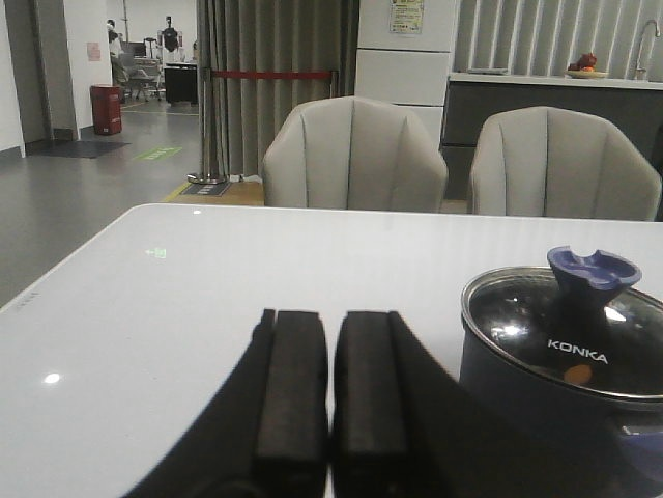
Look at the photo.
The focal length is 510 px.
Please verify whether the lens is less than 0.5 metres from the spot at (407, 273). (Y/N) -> N
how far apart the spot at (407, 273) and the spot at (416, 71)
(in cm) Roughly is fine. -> ~278 centimetres
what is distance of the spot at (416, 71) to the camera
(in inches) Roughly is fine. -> ~127 inches
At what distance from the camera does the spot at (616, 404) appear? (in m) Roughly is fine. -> ~0.30 metres
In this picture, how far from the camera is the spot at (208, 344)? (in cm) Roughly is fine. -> ~50 centimetres
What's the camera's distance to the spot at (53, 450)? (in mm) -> ~362 millimetres
